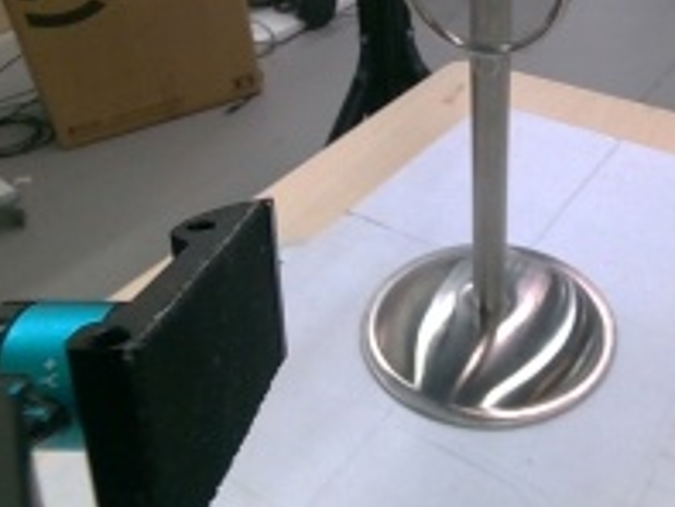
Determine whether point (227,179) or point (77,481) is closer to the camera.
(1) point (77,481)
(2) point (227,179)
1
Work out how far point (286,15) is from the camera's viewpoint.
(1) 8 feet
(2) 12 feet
1
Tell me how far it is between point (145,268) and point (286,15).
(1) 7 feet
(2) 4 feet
2
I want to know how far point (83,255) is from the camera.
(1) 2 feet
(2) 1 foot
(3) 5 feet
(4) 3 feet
3
